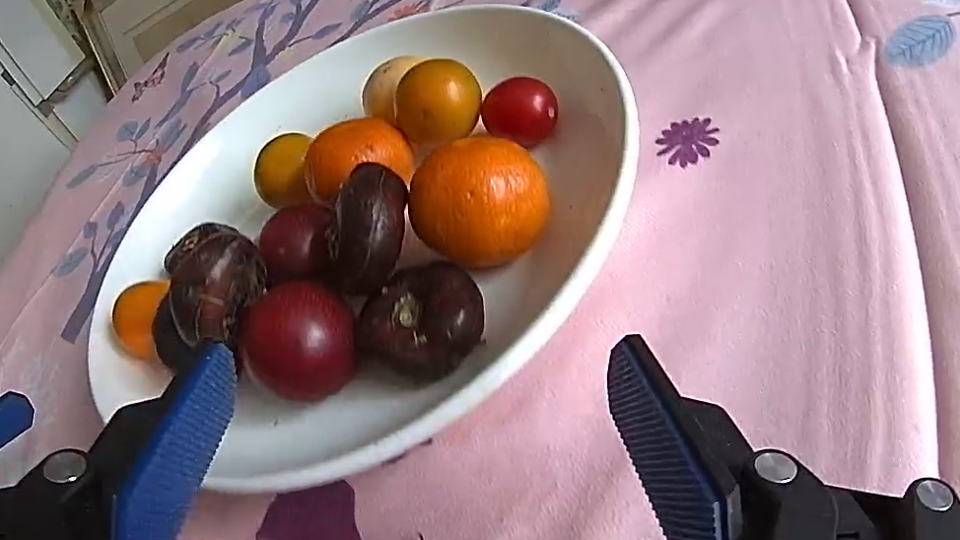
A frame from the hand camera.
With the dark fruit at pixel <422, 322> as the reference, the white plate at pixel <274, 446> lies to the left in the picture.
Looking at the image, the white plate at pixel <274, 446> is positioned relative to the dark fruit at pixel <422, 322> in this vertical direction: down.
